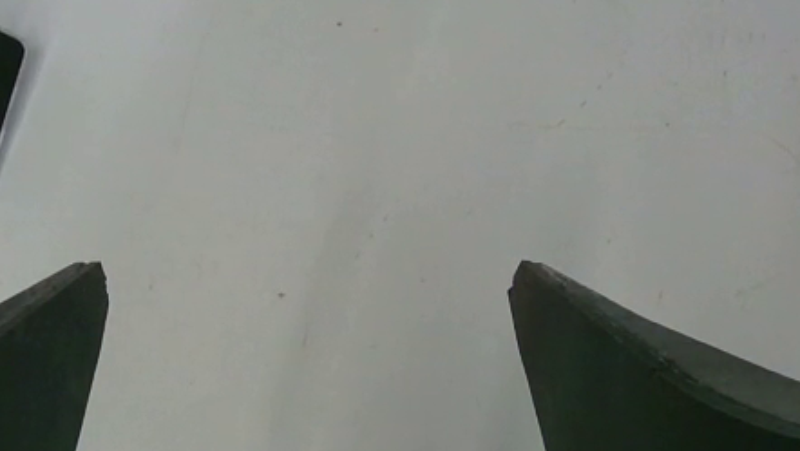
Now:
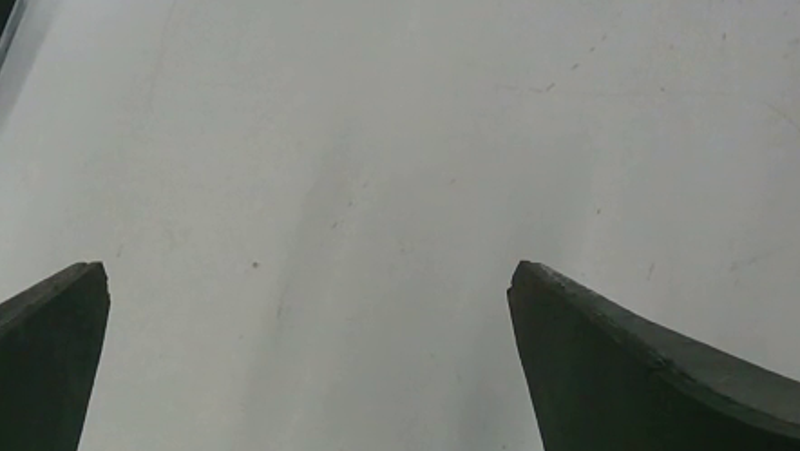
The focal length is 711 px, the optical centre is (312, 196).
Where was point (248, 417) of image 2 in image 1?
[275, 441]
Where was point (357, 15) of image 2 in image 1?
[375, 57]
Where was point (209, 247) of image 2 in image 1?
[236, 278]
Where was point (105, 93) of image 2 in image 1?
[136, 133]
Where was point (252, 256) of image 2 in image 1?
[277, 287]
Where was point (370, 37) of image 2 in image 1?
[387, 78]
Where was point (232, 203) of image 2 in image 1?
[258, 237]
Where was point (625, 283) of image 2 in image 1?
[635, 309]
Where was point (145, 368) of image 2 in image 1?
[176, 395]
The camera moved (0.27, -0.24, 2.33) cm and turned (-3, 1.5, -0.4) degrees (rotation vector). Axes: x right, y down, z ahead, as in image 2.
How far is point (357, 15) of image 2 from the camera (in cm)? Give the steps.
In image 1: (375, 57)
Lens distortion: small
Without the rotation = (375, 57) rotated by (3, -1.5, 0.4) degrees = (358, 19)
Disparity in y = 19 - 15 = 4 px, too small to triangulate
Depth ≈ 50.1 cm
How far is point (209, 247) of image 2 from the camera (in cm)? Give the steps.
In image 1: (236, 278)
Lens distortion: small
Without the rotation = (236, 278) rotated by (3, -1.5, 0.4) degrees = (217, 240)
Disparity in x = 217 - 209 = 8 px, too small to triangulate
Depth ≈ 46.7 cm
